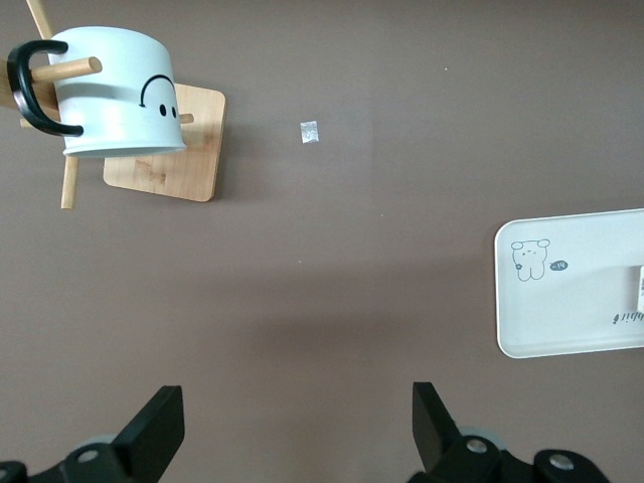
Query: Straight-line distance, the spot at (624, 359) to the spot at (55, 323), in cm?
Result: 89.5 cm.
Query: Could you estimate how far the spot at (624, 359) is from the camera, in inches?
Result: 24.1 in.
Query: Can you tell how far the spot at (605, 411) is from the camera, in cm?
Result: 62.3 cm.
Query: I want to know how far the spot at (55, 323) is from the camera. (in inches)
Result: 23.6 in.
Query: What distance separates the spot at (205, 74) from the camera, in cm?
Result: 55.6 cm.
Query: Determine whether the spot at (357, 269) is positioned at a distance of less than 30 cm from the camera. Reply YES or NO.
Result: NO.
